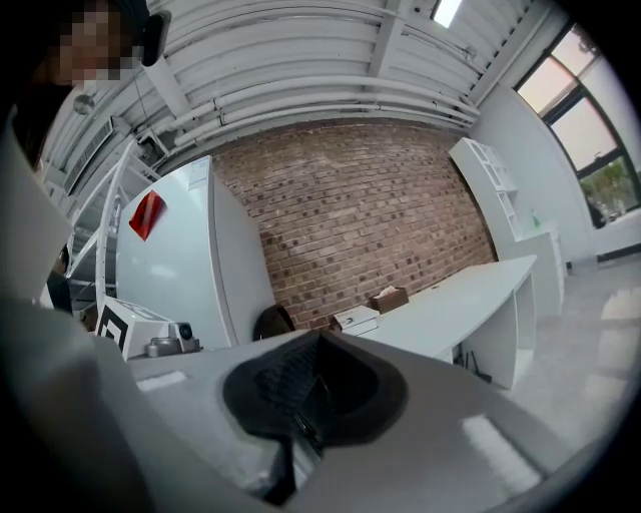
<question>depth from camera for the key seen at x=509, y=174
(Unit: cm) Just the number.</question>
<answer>Not found</answer>
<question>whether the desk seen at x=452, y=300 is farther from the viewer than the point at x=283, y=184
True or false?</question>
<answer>False</answer>
